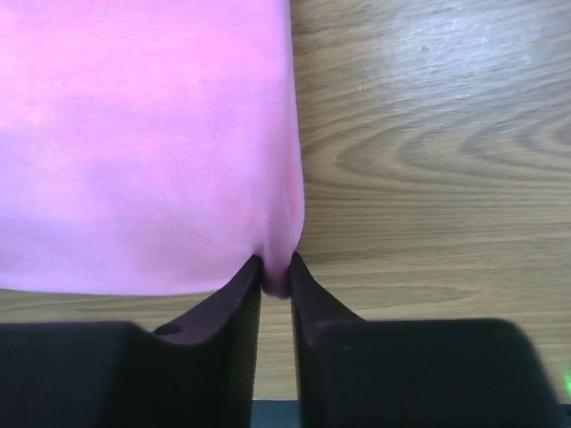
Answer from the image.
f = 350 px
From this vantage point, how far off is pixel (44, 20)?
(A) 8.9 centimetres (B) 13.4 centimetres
A
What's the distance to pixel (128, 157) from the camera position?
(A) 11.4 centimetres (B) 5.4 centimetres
A
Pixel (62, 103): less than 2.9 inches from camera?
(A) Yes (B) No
B
